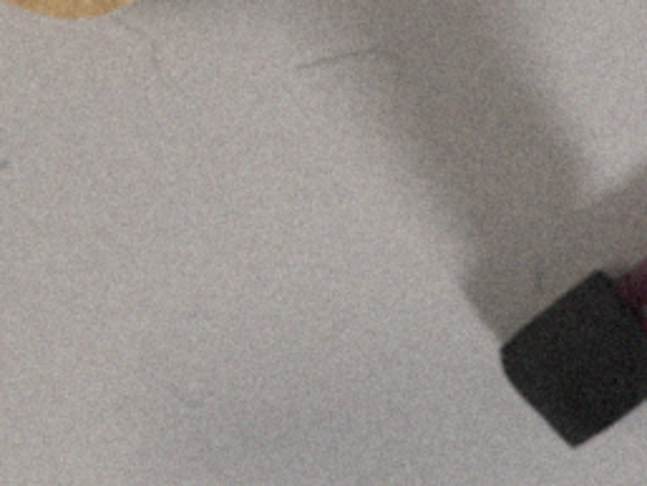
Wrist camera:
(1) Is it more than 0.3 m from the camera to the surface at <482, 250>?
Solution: No
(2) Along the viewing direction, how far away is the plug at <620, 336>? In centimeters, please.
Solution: 12.8 cm
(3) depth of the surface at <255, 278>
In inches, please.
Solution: 5.6 in
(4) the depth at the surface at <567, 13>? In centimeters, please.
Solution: 12.2 cm
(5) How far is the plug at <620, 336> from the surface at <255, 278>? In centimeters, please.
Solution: 5.5 cm
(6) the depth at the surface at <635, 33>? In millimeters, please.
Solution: 122 mm
